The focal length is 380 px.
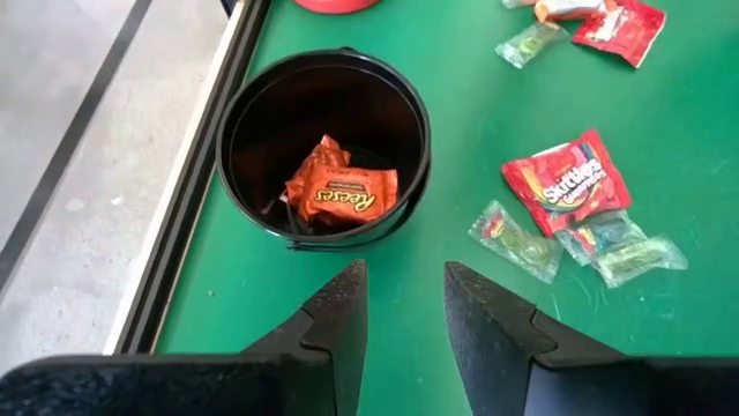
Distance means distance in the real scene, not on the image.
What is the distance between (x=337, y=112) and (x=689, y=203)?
33.3cm

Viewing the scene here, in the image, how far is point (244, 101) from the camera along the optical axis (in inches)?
10.78

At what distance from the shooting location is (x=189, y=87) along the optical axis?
1.449 m

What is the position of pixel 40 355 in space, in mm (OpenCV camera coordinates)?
(-1017, 439, 1135)

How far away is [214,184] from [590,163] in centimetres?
36.0

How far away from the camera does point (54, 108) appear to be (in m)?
1.464

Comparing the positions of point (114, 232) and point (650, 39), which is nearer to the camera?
point (650, 39)

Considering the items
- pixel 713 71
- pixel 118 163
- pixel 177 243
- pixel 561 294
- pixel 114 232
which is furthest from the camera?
pixel 118 163

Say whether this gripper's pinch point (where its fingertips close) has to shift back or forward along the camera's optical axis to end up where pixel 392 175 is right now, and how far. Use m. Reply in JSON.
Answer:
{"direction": "forward", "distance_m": 0.216}

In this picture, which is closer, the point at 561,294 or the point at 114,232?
the point at 561,294

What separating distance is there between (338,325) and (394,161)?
0.286 meters

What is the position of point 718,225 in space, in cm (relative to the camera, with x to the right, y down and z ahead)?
(31.1, 1.2, 33.2)

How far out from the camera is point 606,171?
33.9 centimetres

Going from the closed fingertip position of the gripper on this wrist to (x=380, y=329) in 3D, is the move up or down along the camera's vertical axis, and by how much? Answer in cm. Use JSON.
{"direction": "down", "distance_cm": 8.2}

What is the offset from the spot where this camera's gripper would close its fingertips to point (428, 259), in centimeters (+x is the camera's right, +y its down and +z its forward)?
(4.1, 2.4, 22.8)

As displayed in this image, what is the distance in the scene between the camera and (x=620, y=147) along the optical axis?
36.3 centimetres

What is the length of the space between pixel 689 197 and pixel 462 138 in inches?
8.46

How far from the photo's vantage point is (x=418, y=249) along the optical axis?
341 millimetres

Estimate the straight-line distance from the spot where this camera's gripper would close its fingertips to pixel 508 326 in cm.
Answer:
4.4

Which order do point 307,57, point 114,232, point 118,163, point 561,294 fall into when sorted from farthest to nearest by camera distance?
1. point 118,163
2. point 114,232
3. point 561,294
4. point 307,57

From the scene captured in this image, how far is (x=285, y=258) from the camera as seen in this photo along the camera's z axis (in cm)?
34.6

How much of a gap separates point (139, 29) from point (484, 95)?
1.753m

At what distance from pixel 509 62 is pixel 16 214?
1686 mm

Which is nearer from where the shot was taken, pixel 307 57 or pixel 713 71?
pixel 307 57

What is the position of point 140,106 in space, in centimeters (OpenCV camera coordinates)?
(-89.9, -40.6, 143.5)

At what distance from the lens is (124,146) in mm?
1378

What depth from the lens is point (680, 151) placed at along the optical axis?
0.358 m
